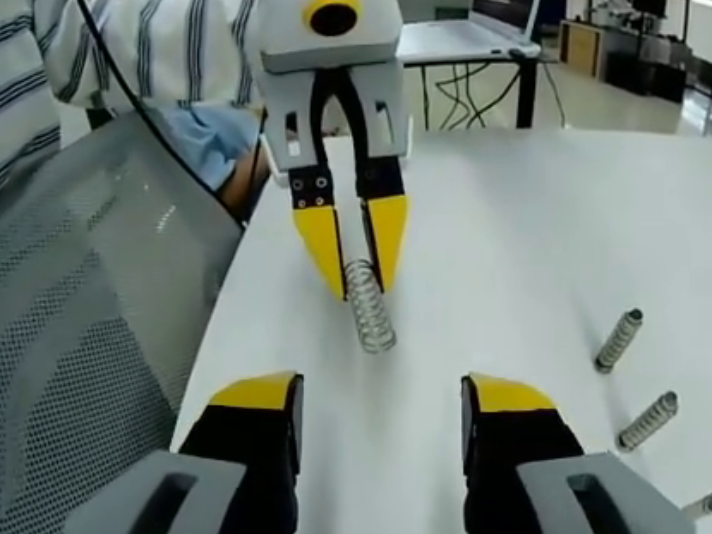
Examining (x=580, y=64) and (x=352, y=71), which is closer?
(x=352, y=71)

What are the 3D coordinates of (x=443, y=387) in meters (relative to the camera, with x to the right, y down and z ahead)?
(0.056, 0.080, 0.225)

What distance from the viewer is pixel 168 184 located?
1.070ft

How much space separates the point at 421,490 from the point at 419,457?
0.02 metres

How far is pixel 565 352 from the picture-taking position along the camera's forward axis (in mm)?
227

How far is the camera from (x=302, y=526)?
0.540ft

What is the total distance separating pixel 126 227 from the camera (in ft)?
0.91

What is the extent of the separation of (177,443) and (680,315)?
1.337ft

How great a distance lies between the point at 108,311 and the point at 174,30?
22.7 cm

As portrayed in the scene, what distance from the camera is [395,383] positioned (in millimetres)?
232

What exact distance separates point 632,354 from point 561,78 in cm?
479.4

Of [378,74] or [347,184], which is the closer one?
[378,74]

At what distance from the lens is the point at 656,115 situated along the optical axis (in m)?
2.61

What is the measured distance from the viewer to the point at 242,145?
0.68 meters

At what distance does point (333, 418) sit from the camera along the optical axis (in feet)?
0.72

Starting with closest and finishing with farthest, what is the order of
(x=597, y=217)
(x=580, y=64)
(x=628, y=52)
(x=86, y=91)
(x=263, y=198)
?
(x=86, y=91), (x=597, y=217), (x=263, y=198), (x=628, y=52), (x=580, y=64)

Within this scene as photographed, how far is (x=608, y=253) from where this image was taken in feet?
0.96

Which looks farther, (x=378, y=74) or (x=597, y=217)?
(x=597, y=217)

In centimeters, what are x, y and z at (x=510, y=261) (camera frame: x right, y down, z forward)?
(13.8, -0.2, 30.4)

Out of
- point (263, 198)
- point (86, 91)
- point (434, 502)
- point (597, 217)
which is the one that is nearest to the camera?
point (434, 502)

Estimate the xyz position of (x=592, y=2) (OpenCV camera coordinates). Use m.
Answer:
(3.723, -4.023, 3.630)

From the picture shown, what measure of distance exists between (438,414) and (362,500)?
7.2cm

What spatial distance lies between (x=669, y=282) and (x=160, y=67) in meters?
0.50
